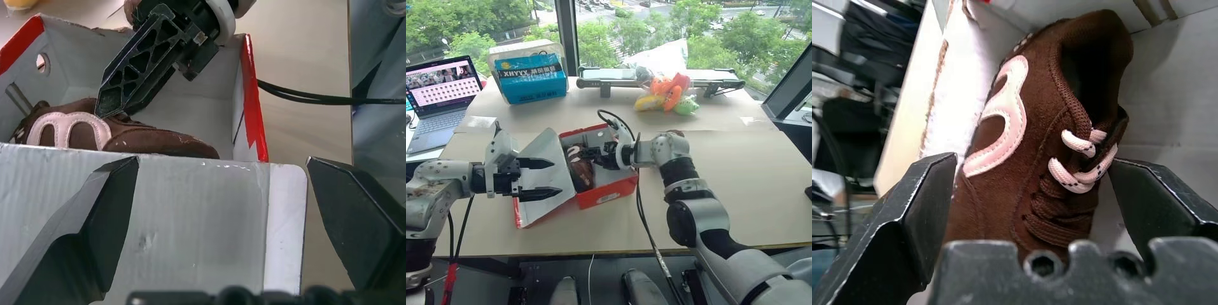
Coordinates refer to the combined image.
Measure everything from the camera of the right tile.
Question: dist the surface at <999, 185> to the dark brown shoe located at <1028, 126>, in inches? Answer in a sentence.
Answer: The estimated distance from the dark brown shoe located at <1028, 126> to the surface at <999, 185> is 1.1in.

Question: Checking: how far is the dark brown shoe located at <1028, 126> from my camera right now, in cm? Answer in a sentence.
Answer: Looking through the camera, the dark brown shoe located at <1028, 126> is about 10.5cm away.

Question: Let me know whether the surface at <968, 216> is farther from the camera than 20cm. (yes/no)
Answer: no

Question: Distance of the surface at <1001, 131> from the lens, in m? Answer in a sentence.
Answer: From the viewpoint of this photo, the surface at <1001, 131> is 0.115m away.

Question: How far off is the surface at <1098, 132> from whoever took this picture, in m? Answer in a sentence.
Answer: In camera coordinates, the surface at <1098, 132> has a depth of 0.094m.

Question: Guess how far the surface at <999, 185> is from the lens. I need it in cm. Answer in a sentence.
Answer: In camera coordinates, the surface at <999, 185> has a depth of 11.0cm.

